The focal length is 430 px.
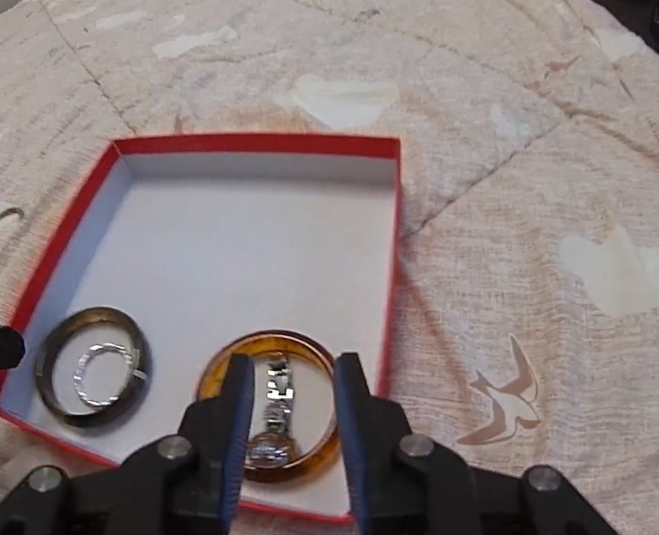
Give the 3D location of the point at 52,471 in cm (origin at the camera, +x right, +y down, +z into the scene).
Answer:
(-5.2, 4.0, 6.3)

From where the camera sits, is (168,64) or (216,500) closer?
(216,500)

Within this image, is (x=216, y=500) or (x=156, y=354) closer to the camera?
(x=216, y=500)

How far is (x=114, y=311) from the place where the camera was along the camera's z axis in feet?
0.756

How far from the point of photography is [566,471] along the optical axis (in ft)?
0.505

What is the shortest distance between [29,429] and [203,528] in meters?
0.170

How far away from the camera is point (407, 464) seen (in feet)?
0.244

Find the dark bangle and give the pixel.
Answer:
(52, 335)

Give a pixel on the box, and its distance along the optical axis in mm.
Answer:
(258, 147), 264 mm

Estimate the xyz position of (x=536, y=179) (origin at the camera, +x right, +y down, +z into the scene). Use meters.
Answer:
(0.139, -0.057, 0.259)

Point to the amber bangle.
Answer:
(230, 353)

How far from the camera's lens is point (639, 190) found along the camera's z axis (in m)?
0.240

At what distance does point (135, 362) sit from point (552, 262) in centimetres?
23.5

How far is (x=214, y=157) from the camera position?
0.275m

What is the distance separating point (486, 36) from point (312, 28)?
0.665 feet

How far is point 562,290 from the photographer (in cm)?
20.7

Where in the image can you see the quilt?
[580, 133]

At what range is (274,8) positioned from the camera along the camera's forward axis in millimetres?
517

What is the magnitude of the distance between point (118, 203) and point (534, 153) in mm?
304

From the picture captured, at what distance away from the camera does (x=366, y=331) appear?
0.717ft

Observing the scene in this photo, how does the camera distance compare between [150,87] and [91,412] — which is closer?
[91,412]
